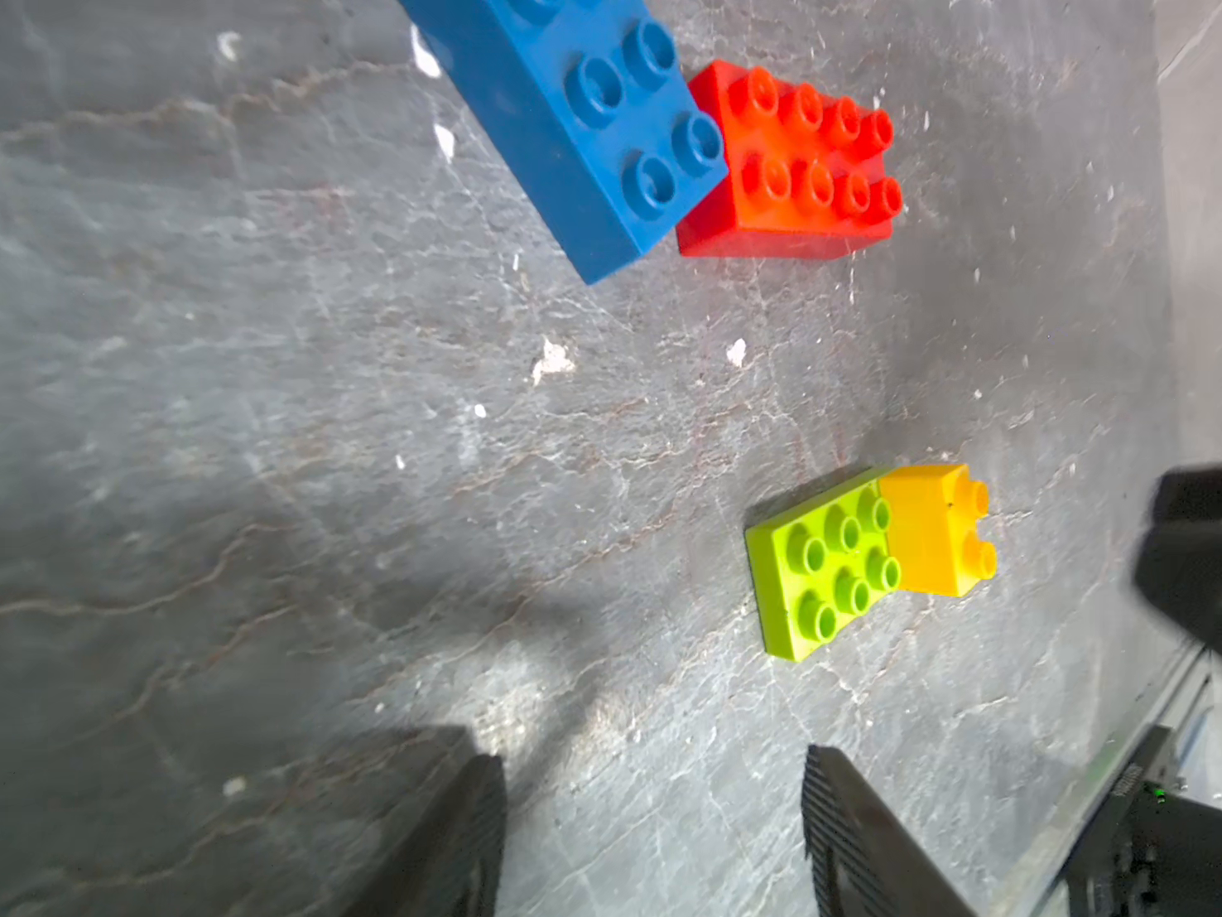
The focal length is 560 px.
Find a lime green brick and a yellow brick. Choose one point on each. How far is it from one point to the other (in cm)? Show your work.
Lime green brick: at (811, 571), depth ≈ 13.3 cm
Yellow brick: at (930, 533), depth ≈ 15.1 cm
Gap across the image ≈ 3.8 cm
Depth gap = 15.1 - 13.3 = 1.8 cm
Straight-line distance = sqrt(gap across the image^2 + depth gap^2) = sqrt(3.8^2 + 1.8^2) = 4.2 cm
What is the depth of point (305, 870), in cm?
8.0
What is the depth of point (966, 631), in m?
0.21
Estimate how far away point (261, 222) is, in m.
0.08
